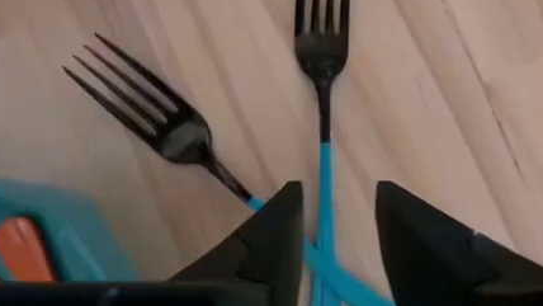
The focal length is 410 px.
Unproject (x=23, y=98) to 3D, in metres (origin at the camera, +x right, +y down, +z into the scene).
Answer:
(-0.111, -0.025, 0.193)

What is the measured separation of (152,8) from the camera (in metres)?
0.194

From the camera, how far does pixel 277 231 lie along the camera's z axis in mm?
75

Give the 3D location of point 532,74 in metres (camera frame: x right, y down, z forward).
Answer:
(0.132, -0.040, 0.195)

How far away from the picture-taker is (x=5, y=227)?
18.7 cm

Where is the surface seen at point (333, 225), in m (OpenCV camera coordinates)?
(0.029, 0.034, 0.193)

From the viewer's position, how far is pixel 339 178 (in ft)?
0.636

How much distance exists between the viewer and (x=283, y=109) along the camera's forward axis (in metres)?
0.194

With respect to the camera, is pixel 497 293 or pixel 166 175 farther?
pixel 166 175

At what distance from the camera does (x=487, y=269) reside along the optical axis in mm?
61

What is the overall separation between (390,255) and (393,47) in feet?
0.428

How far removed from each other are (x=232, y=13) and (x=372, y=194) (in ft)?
0.357

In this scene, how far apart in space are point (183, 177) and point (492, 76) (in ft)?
0.519

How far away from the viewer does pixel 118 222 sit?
7.60 inches

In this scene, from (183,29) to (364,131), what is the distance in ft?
0.322

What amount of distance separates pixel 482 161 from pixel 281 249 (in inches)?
6.39

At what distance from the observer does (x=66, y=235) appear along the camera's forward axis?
0.188 meters

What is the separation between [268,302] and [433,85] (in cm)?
16.9

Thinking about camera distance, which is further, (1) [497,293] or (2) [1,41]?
(2) [1,41]

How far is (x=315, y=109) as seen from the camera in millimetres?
194
